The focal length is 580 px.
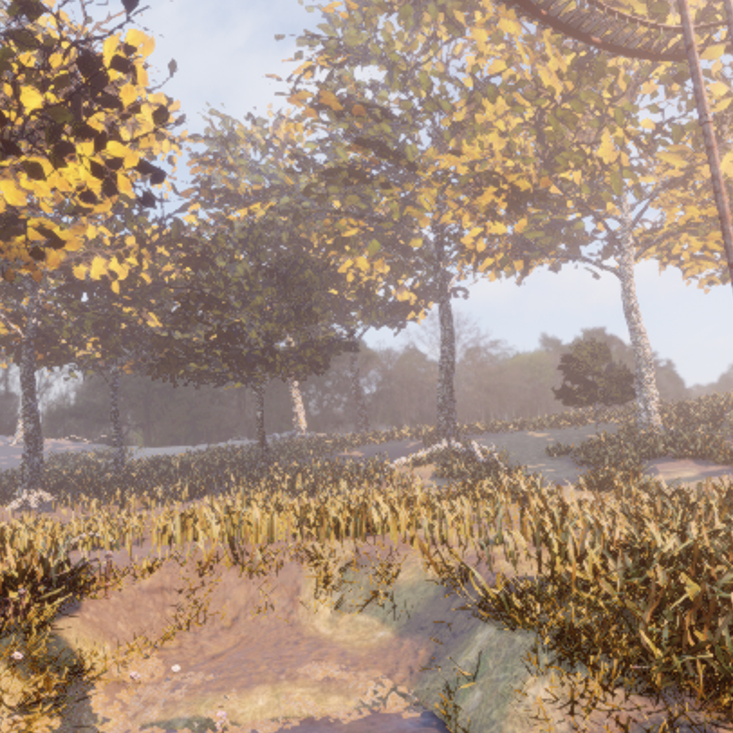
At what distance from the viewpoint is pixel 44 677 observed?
990cm

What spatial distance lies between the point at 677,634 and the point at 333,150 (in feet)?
123

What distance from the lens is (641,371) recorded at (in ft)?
122

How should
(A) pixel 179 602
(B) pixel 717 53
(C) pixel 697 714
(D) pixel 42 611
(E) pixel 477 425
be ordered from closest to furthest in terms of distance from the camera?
1. (C) pixel 697 714
2. (D) pixel 42 611
3. (A) pixel 179 602
4. (B) pixel 717 53
5. (E) pixel 477 425

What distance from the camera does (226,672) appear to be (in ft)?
36.6

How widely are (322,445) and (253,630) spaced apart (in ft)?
134

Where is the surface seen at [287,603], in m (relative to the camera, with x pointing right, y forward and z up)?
(-1.97, 14.24, -5.77)

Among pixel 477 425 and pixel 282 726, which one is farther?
pixel 477 425

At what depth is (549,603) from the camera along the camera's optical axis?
1004cm

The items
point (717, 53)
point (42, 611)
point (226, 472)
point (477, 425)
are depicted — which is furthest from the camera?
point (477, 425)

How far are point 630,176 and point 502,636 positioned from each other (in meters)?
29.6

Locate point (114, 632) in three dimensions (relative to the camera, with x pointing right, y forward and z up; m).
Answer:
(-5.32, 12.04, -5.57)

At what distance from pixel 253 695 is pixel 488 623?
4.37m

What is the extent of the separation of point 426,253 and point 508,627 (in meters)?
48.3

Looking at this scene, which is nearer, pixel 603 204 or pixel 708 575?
pixel 708 575

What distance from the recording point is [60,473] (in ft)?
156

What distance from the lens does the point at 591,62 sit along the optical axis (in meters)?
34.5

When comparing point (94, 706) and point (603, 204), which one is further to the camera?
point (603, 204)

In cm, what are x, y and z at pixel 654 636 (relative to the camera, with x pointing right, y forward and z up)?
(424, 902, -399)

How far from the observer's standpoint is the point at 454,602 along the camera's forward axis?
1236 cm

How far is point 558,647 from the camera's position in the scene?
901 centimetres

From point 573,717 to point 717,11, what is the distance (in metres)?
39.9

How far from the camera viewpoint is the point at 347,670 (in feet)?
36.3
